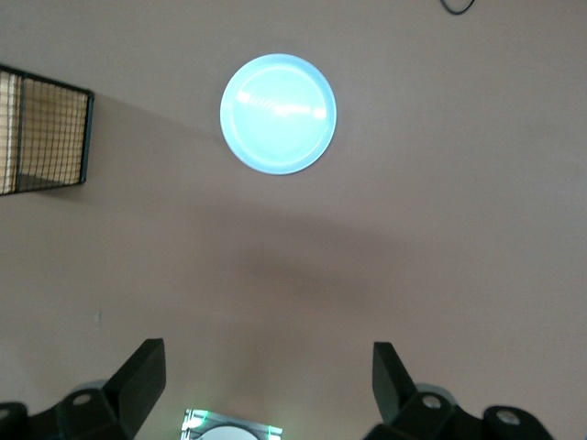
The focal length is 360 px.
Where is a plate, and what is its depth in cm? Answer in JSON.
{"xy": [278, 105], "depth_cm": 57.6}
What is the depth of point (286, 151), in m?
0.590
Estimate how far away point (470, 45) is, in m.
0.551
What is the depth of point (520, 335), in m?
0.648
